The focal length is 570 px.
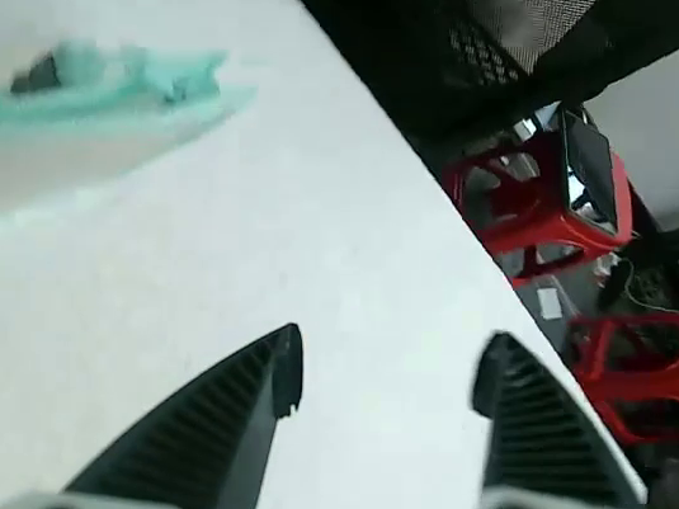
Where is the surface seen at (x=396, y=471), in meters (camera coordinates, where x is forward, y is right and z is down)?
(0.448, 0.044, 0.169)

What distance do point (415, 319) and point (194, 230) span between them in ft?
0.681

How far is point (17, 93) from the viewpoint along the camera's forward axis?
0.344m

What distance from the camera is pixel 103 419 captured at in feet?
1.085

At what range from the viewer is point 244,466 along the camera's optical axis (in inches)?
3.89

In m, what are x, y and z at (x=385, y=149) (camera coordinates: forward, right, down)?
(0.522, 0.042, -0.096)

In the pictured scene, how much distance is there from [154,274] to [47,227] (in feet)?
0.221

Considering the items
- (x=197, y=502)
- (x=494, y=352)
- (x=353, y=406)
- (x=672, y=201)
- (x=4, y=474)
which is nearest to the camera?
(x=197, y=502)

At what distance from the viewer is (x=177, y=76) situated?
41.2 cm

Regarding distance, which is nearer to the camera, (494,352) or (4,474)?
(494,352)

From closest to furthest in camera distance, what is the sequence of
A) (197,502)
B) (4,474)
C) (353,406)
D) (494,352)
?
(197,502) → (494,352) → (4,474) → (353,406)

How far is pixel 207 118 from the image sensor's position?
0.420m

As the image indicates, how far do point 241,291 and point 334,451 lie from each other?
0.135 m

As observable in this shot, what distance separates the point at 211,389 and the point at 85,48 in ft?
1.132

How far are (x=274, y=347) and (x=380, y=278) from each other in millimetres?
357

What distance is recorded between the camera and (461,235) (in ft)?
1.836

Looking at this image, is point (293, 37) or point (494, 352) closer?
point (494, 352)

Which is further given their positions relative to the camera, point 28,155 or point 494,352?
point 28,155

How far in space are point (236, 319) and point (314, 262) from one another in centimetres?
8.1

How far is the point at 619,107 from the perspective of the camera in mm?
1939

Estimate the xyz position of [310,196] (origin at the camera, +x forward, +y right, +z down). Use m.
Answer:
(0.456, -0.023, -0.047)

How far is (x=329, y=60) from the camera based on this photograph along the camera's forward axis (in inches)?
20.10

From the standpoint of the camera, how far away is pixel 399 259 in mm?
498
